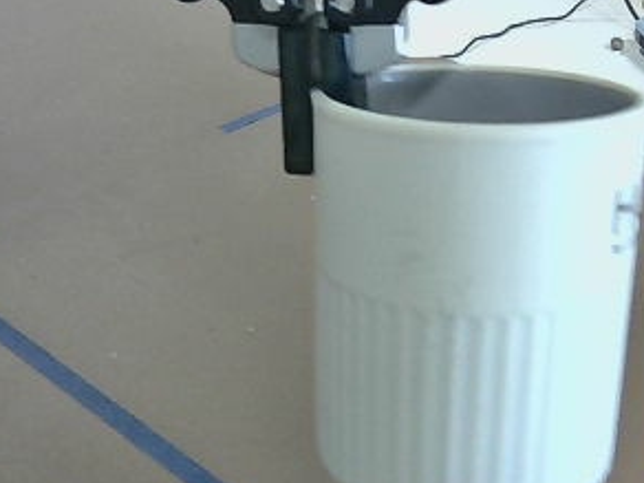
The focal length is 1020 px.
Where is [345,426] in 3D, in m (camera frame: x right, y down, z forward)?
(0.006, 0.042, 0.238)

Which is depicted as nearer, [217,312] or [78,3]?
[217,312]

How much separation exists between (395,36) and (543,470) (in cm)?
10.3

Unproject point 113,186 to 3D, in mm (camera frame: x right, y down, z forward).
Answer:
(-114, -31, 572)

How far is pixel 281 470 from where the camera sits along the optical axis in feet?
1.339

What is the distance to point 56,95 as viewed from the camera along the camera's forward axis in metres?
0.653

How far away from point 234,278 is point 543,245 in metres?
0.318

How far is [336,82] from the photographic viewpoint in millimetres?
235

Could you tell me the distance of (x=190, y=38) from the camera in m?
0.753

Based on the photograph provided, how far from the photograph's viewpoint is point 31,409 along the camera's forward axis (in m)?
0.426

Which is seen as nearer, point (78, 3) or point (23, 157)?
point (23, 157)

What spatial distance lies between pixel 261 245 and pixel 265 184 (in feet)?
0.213

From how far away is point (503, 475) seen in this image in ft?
0.744

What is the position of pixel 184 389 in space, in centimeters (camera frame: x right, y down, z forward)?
(-5.7, 6.2, 44.3)

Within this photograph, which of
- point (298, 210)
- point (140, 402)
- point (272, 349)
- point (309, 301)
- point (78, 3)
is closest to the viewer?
point (140, 402)

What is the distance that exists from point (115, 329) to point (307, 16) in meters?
0.269

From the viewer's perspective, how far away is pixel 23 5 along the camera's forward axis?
0.770m

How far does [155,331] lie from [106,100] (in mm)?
236

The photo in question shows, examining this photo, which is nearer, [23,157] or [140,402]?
[140,402]

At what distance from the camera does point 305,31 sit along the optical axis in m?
0.234

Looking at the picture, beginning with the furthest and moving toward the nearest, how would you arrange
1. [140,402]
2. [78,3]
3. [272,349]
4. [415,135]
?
1. [78,3]
2. [272,349]
3. [140,402]
4. [415,135]

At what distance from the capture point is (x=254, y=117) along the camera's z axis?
0.658 metres
